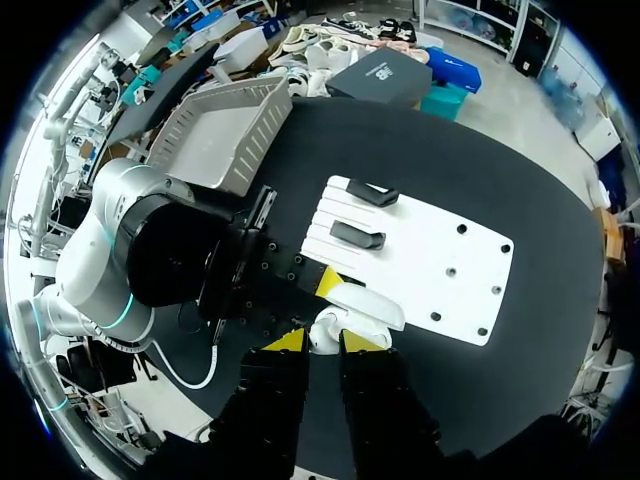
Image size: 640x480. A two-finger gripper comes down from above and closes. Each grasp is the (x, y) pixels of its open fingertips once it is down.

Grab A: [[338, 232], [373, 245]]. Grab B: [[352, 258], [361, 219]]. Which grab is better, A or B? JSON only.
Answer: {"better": "B", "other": "too_narrow"}

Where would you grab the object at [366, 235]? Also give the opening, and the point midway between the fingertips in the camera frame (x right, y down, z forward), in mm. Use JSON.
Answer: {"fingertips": [[352, 254], [363, 223]], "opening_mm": 42, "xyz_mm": [43, -16, 267]}

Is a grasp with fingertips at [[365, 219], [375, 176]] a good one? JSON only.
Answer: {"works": true}

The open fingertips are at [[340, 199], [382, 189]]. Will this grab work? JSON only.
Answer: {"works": false, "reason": "finger_hits_object"}

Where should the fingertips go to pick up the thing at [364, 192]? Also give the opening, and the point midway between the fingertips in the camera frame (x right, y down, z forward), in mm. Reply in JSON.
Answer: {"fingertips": [[367, 211], [377, 184]], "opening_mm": 41, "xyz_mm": [64, -71, 271]}

